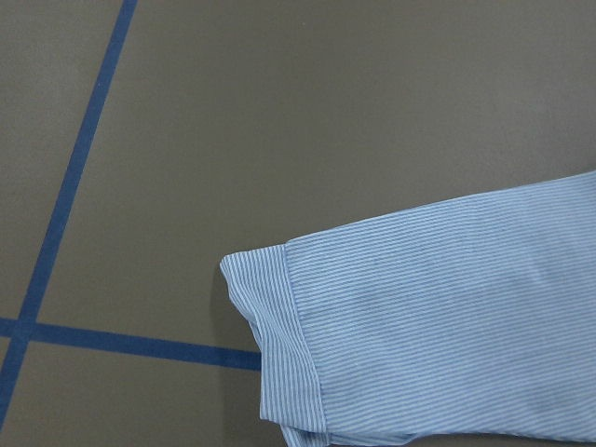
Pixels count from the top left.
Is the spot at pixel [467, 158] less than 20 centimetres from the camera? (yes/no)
no

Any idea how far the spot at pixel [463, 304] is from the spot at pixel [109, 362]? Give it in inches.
8.2 inches

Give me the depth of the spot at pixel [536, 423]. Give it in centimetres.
24.2 centimetres

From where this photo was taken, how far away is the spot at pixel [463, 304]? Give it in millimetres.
265 millimetres

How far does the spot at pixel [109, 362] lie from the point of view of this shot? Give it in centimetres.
23.9 centimetres

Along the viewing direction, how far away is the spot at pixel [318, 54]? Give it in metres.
0.317 metres

